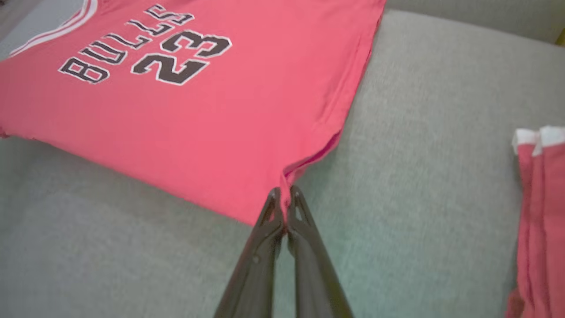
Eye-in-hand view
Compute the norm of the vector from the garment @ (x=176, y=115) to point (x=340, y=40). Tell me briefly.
approx 17.3 centimeters

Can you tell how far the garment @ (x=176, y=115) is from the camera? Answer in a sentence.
I'd estimate 18.8 centimeters.

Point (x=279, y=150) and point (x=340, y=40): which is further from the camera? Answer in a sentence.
Point (x=340, y=40) is the more distant one.

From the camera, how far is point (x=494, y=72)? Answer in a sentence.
The camera is 19.6 centimeters from point (x=494, y=72).

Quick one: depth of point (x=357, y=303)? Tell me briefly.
About 14.7 centimeters from the camera.

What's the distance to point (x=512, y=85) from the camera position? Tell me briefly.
Somewhere near 18.8 centimeters.

